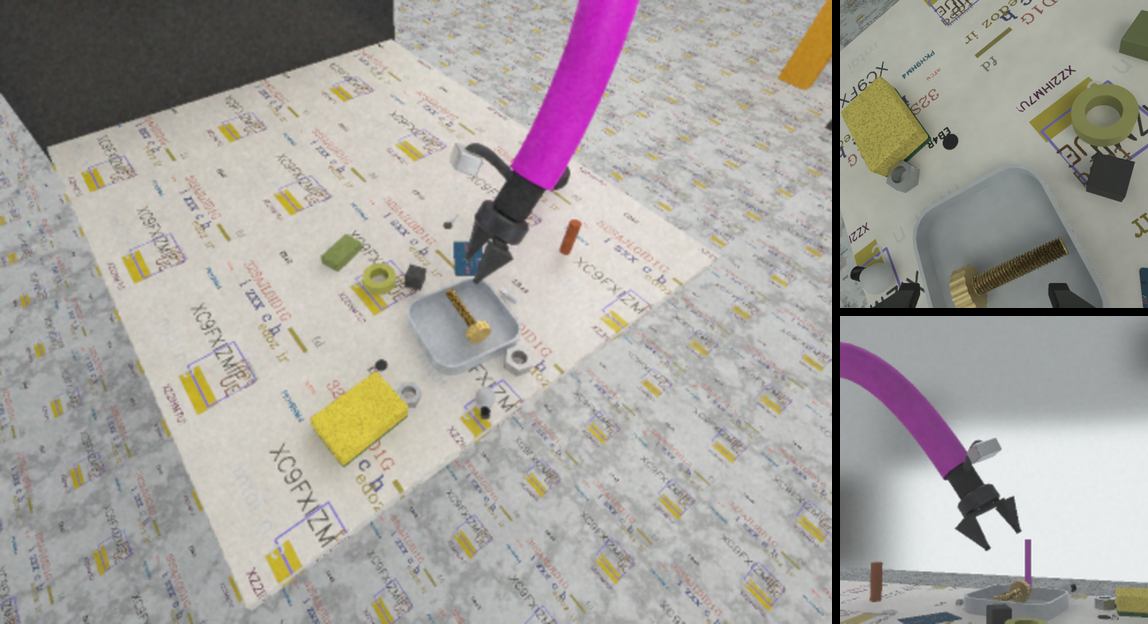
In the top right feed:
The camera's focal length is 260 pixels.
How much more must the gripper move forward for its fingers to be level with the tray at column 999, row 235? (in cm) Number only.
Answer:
11.4
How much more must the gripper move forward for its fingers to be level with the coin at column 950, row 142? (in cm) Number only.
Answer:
18.3
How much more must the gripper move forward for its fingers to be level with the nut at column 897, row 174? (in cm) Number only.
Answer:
18.3
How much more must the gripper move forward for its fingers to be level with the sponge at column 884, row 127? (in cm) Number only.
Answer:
19.0
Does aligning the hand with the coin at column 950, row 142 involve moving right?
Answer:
No.
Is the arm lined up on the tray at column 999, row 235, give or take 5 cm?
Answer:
Yes.
